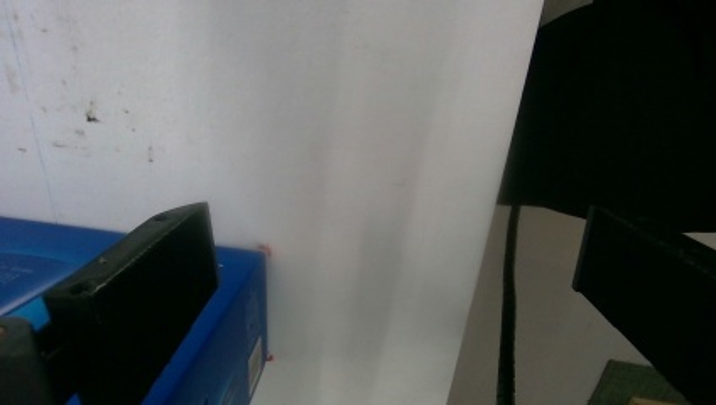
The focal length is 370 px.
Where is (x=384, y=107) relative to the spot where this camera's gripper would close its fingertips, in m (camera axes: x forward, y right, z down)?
(0.100, 0.005, -0.063)

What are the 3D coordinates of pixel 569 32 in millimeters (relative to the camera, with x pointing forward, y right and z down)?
(323, 188, -151)

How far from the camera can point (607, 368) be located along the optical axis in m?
1.05

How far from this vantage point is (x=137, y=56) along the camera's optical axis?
0.698 feet

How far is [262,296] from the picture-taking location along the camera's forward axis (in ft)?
0.83

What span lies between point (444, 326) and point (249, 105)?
0.655 ft

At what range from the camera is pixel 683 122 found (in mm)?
290

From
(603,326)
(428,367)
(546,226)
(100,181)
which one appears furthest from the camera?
(603,326)

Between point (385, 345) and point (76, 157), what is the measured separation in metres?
0.25

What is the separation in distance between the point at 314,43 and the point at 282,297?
172mm

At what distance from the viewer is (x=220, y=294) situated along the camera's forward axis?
203 mm

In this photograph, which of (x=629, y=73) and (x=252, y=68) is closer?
(x=252, y=68)

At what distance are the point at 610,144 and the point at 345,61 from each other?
0.25 meters

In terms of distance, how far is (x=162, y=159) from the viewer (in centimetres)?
23.4

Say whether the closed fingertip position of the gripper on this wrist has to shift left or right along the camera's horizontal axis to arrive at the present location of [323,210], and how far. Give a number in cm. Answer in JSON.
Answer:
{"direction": "left", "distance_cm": 3.2}

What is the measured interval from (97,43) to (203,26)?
0.217ft

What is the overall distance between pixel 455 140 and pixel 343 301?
0.441 feet

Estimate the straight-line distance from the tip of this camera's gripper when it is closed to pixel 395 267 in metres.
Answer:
0.14

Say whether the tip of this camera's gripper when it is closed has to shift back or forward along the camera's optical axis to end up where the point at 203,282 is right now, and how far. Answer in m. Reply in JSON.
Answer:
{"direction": "back", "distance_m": 0.022}

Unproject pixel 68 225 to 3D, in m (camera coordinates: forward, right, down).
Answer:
(0.256, -0.204, 0.016)

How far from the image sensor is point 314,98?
0.702 ft

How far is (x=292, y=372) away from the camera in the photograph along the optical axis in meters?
0.29

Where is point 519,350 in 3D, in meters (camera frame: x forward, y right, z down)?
(1.045, 0.461, 0.422)

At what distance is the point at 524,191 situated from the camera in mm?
350

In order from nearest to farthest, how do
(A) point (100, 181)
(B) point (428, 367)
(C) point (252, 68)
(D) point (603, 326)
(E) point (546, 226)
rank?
(C) point (252, 68) < (A) point (100, 181) < (B) point (428, 367) < (E) point (546, 226) < (D) point (603, 326)

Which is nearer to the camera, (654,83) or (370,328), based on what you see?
(370,328)

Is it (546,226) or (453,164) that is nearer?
(453,164)
